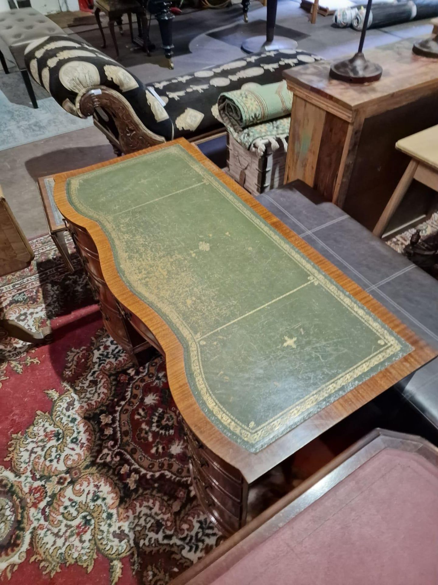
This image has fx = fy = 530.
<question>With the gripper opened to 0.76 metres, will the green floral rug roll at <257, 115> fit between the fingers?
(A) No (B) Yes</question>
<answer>(B) Yes</answer>
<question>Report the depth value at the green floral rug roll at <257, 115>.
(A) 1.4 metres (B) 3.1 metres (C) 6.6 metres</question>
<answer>(B) 3.1 metres</answer>
